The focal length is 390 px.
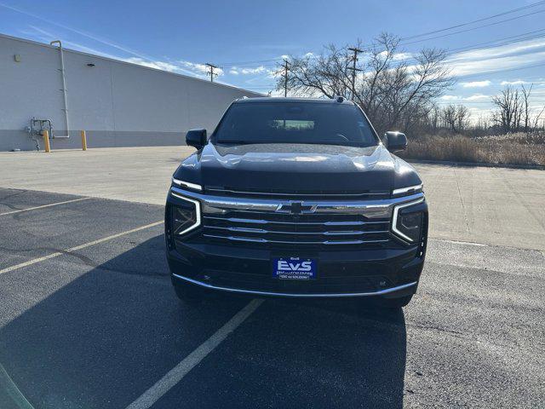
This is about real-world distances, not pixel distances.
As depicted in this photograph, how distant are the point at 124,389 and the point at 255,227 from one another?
1285mm

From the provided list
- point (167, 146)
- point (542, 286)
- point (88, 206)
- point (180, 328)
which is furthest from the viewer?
point (167, 146)

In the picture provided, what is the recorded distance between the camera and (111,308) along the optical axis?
136 inches

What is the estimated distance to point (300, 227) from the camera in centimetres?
263

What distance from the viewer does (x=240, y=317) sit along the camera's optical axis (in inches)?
131

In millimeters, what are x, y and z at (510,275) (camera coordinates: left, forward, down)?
(-2698, 4422, 806)

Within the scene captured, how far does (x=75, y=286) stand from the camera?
3891 mm

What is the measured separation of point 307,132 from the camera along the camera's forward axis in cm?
404

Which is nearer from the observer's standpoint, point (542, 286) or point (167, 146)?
point (542, 286)

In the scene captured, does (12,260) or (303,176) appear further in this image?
(12,260)

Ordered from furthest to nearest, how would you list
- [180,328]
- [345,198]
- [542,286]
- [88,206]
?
[88,206] → [542,286] → [180,328] → [345,198]

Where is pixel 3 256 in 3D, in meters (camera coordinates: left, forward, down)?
(3.30, 4.79, 0.63)

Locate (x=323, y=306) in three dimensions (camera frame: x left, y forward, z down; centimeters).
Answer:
(-46, 356, 93)

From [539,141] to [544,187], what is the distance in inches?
847

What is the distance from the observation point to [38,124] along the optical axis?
23562 millimetres

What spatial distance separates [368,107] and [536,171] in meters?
20.2

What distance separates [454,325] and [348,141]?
193cm

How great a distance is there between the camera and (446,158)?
778 inches

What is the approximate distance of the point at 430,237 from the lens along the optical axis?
19.3 feet

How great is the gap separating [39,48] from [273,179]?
1075 inches

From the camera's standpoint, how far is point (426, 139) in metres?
28.7

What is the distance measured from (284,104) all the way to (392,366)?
3024 mm

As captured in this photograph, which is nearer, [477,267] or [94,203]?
[477,267]
